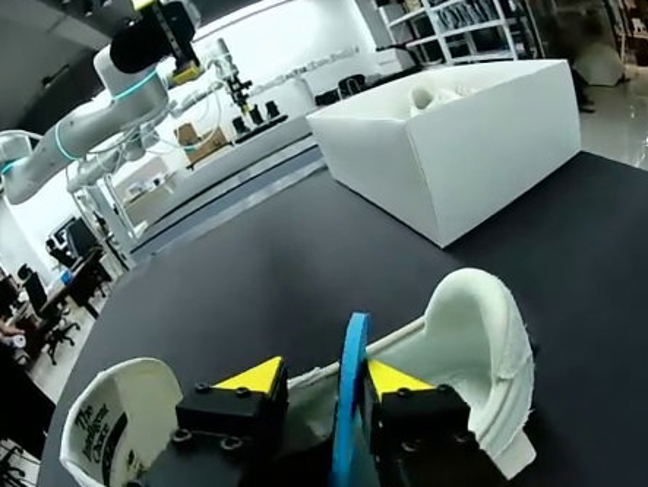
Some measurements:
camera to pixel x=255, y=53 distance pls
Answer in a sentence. The depth of pixel x=255, y=53 is 3865 mm.
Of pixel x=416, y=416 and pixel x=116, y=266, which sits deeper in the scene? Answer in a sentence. Comparing pixel x=116, y=266 and pixel x=416, y=416, the more distant object is pixel x=116, y=266.
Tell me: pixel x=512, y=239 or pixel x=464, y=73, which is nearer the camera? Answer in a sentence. Of pixel x=512, y=239 and pixel x=464, y=73, the lower depth value goes to pixel x=512, y=239.
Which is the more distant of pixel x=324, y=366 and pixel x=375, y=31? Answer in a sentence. Of pixel x=324, y=366 and pixel x=375, y=31, the camera is farther from pixel x=375, y=31.
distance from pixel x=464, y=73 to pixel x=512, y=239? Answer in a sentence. The distance of pixel x=464, y=73 from pixel x=512, y=239 is about 372 mm.
